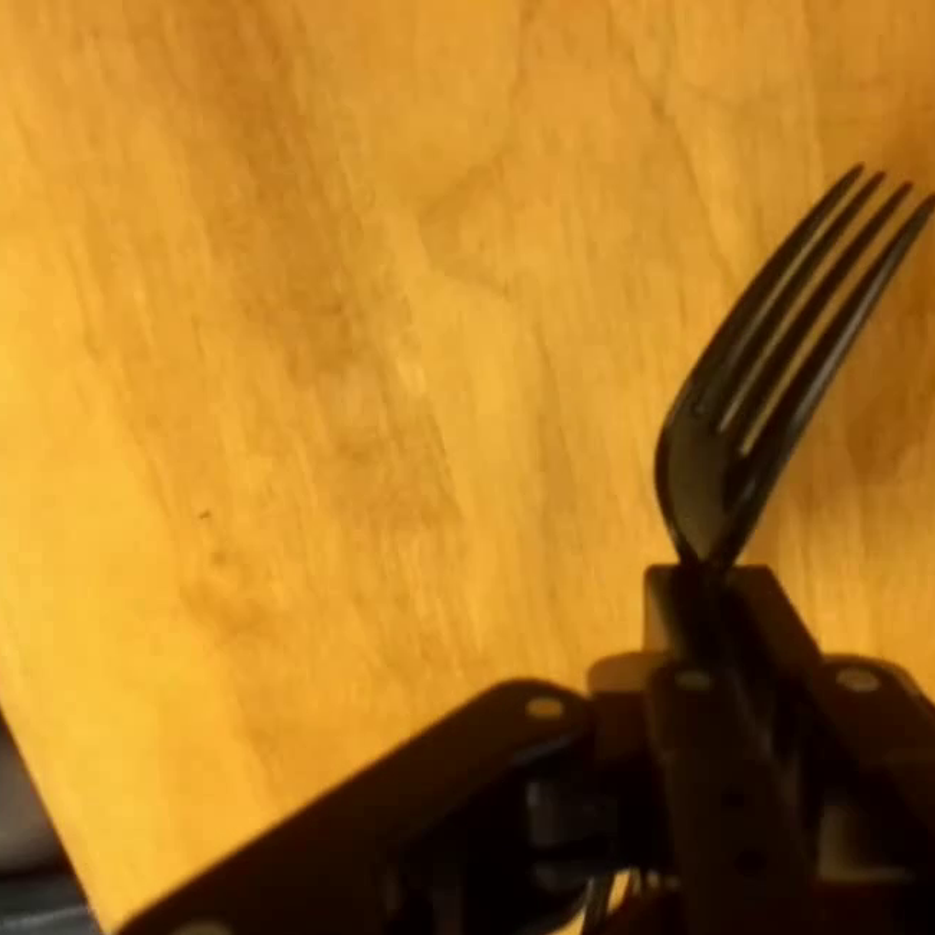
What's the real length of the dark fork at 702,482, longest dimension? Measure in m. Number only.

0.066

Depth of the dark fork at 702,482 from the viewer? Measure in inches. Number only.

6.4

